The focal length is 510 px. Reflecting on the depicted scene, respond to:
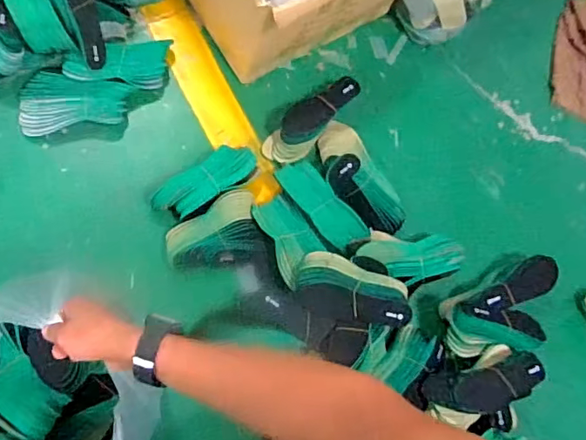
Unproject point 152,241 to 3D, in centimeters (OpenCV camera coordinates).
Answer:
(-37.6, 5.8, 129.3)

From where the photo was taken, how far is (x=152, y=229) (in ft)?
4.256

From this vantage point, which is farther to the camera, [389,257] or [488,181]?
[488,181]

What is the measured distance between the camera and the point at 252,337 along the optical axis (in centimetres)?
127.7

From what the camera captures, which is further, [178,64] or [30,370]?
[178,64]

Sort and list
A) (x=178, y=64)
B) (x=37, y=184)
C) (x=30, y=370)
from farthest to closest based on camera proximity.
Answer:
(x=178, y=64), (x=37, y=184), (x=30, y=370)

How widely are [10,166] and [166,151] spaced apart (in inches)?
16.50

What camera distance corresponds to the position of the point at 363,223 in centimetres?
140.7

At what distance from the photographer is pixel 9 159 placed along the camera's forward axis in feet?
4.136

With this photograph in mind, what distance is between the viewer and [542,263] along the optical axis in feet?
5.102

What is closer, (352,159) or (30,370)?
(30,370)

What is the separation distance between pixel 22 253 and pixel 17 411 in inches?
22.94

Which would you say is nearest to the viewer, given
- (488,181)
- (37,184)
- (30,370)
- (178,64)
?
(30,370)

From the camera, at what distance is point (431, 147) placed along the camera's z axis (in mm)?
1746

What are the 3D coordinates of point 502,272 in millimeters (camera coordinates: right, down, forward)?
(597, 156, 1596)

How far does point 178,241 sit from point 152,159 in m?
0.244

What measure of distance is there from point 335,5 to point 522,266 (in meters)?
0.906

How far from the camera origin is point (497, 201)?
1647 mm

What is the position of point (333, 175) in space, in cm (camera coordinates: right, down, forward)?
(9.6, -11.8, 139.9)

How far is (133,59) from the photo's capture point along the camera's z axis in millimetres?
1382

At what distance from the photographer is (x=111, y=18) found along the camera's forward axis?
1359 mm

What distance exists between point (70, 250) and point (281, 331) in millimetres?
584

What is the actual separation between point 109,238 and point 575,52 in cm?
165.1
